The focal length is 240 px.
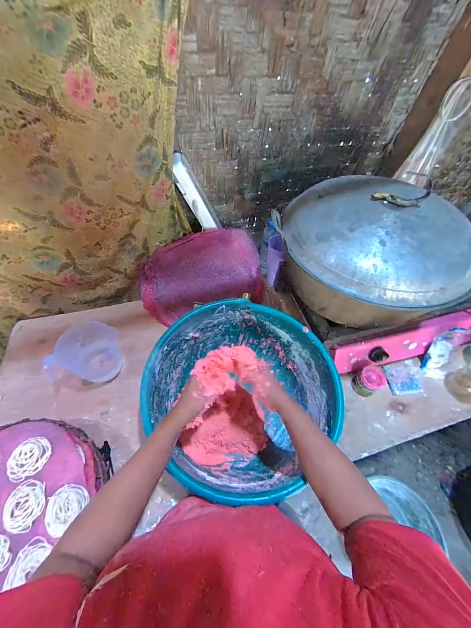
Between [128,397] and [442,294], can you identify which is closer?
[442,294]

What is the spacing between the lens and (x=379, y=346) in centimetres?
69.9

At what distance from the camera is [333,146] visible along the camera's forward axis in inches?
32.35

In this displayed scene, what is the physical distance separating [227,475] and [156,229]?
70.0 centimetres

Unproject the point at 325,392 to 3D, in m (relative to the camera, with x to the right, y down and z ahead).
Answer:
(0.215, 0.187, 0.571)

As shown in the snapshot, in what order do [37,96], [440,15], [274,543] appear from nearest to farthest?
1. [274,543]
2. [37,96]
3. [440,15]

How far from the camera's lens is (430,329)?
2.380 feet

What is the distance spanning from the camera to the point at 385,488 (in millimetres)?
1305

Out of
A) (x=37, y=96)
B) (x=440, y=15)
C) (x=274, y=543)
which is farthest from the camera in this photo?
(x=440, y=15)

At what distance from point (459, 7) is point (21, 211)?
1230mm

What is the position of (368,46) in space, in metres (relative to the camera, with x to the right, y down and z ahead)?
(0.347, -0.699, 0.623)

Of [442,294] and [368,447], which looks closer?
[442,294]

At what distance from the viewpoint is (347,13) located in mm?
563

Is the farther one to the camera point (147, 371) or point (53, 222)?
point (53, 222)

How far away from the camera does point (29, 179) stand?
543 mm

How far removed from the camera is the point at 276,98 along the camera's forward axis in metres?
0.656

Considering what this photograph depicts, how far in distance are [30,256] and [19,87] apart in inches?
16.26

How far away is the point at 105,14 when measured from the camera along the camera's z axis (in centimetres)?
40.2

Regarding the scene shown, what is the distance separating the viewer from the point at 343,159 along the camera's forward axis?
0.876m

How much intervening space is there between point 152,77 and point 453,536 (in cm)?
221.1

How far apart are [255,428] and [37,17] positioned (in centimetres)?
85.4

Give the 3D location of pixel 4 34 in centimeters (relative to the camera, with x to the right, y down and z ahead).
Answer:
(-36.8, -44.5, 38.0)

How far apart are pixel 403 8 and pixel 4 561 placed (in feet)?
4.720
